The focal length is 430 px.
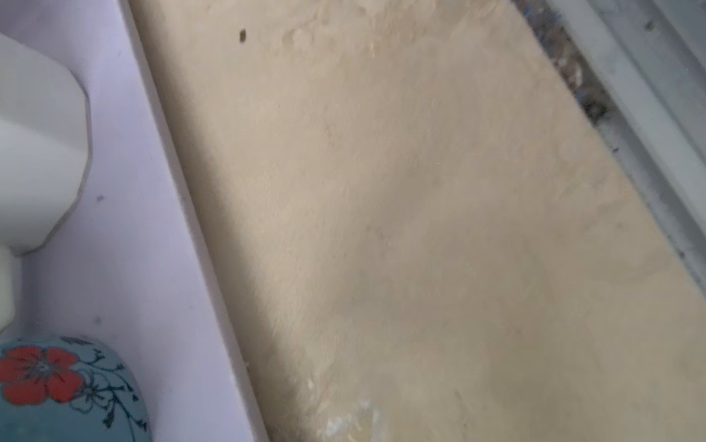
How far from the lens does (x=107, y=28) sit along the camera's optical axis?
191 mm

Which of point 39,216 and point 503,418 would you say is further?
point 39,216

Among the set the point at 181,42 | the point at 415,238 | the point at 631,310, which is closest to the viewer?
the point at 631,310

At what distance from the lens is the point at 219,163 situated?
0.16m

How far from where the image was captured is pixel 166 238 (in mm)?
160

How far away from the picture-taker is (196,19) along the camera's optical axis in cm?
17.5

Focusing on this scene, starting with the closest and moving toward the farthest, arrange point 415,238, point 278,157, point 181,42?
point 415,238, point 278,157, point 181,42

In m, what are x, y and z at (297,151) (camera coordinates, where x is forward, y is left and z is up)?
(0.148, 0.019, 0.022)

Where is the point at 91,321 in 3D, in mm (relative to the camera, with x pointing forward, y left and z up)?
(166, 106, -38)

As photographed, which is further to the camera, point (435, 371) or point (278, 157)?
point (278, 157)

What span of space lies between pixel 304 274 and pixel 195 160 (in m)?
0.06

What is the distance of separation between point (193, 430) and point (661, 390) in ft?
0.46

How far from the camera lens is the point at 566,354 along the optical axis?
111 mm

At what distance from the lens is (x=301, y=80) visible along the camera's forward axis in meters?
0.15

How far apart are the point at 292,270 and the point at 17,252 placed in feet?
0.41

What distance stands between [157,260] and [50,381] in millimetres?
50

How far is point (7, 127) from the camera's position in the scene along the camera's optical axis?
0.15 meters

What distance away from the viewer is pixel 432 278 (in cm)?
12.6

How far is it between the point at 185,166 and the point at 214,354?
0.07 m

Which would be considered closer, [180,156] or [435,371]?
[435,371]

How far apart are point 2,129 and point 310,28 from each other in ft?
0.37

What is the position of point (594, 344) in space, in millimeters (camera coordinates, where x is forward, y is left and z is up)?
(110, -61, -30)

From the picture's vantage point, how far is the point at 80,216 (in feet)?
0.58
